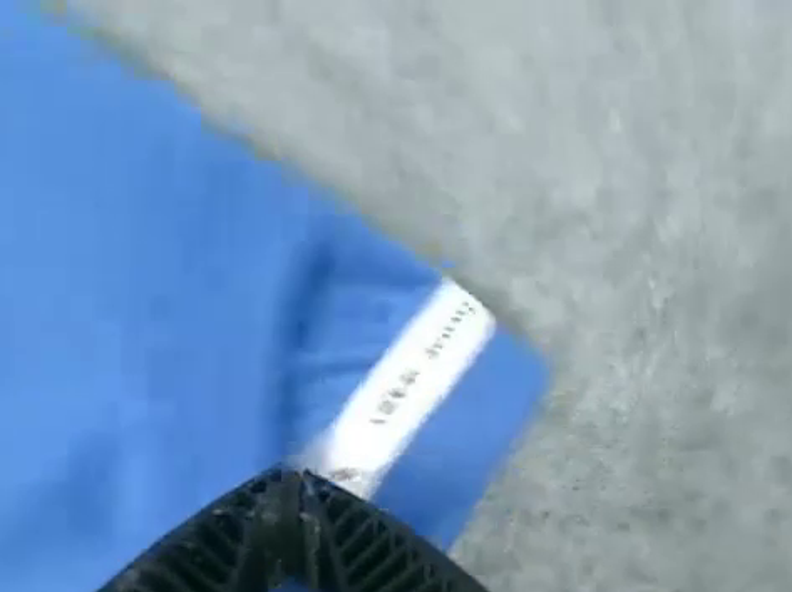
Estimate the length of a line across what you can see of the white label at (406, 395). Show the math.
Real span ≈ 1.5 cm
Opposite edges: (371, 368), (430, 414)
Span in pixels = √((430 − 371)² + (414 − 368)²) = 75 px
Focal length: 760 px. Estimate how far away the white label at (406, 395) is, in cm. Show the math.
Distance = focal length × real span ÷ span in pixels = 760 × 1.5 ÷ 75 = 15.2 cm
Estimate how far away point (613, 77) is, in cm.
14.9
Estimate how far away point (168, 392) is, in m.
0.15
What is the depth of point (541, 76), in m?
0.15
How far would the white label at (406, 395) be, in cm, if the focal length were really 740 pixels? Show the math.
Distance = focal length × real span ÷ span in pixels = 740 × 1.5 ÷ 75 = 14.8 cm
